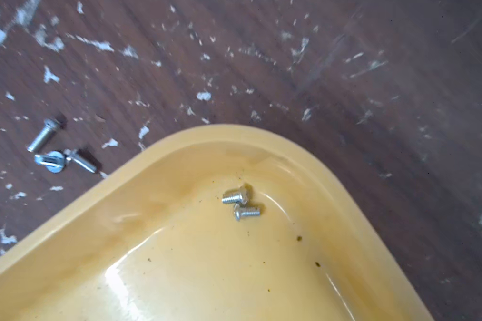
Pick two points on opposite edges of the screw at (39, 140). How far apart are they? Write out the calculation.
Real span ≈ 2.3 cm
Edges: (32, 153), (53, 119)
Span in pixels = sqrt((53 - 32)^2 + (153 - 119)^2) = 40 px
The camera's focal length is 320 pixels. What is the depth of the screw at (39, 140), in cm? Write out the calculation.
Distance = focal length * real span / span in pixels = 320 * 2.3 / 40 = 18.4 cm
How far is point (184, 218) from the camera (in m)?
0.175
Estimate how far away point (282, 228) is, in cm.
16.6
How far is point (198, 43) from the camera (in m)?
0.177
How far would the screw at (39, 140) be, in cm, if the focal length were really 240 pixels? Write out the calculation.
Distance = focal length * real span / span in pixels = 240 * 2.3 / 40 = 13.8 cm
